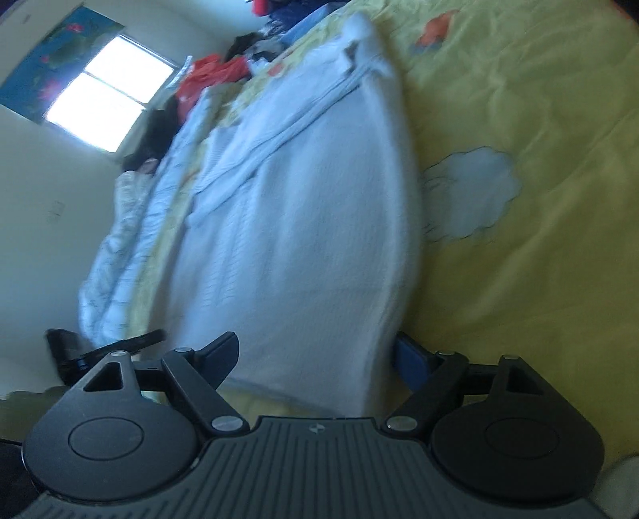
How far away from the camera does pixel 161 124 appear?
1.113m

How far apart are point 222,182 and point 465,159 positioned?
38.0 cm

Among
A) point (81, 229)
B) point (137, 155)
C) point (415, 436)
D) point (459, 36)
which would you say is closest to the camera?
point (415, 436)

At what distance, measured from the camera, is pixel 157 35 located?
190.4 cm

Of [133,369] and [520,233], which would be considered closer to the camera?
[133,369]

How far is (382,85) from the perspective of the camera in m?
0.223

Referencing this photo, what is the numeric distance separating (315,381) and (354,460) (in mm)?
104

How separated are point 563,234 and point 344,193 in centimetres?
15.7

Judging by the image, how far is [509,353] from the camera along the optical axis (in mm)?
102

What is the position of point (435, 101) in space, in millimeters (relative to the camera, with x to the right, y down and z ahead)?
(94, -127, 191)

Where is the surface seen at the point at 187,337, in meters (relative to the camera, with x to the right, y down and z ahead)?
(-0.152, 0.086, 0.332)

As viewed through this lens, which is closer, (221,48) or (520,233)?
(520,233)

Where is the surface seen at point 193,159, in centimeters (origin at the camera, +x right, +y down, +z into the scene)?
(-32.5, -28.8, 73.1)

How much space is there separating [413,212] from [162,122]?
4.451ft

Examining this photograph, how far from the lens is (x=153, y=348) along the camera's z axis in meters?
0.368

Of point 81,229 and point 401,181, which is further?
point 81,229

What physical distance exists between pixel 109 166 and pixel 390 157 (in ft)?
7.963

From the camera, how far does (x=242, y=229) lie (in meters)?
0.330

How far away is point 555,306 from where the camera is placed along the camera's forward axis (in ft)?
0.306

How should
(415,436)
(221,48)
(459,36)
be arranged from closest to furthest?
(415,436) < (459,36) < (221,48)

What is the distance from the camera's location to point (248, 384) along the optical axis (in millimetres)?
179

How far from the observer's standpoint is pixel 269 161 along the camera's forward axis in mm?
349

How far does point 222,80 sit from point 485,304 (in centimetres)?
116.7
